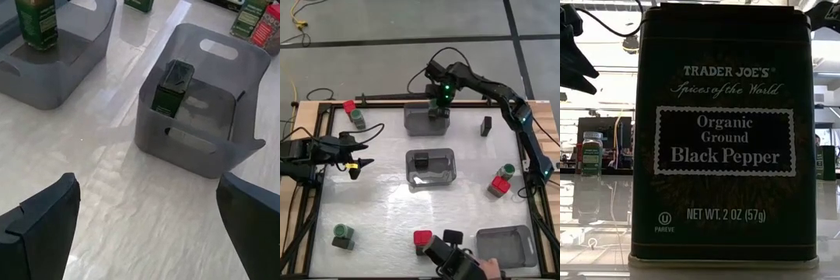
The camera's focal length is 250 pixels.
> In the tool frame, what's the up-or-down component of the offset to the black-topped jar seen at (173, 85) from the tool axis?
up 2.0 centimeters
> After a 10 centimeters push forward along its pointing axis, is the end effector still shy of the black-topped jar seen at (173, 85)?
(A) Yes
(B) No
A
> In the left-right direction, how far is the black-topped jar seen at (173, 85) from the fingers?
(A) left 4.2 centimeters
(B) right 4.2 centimeters
B
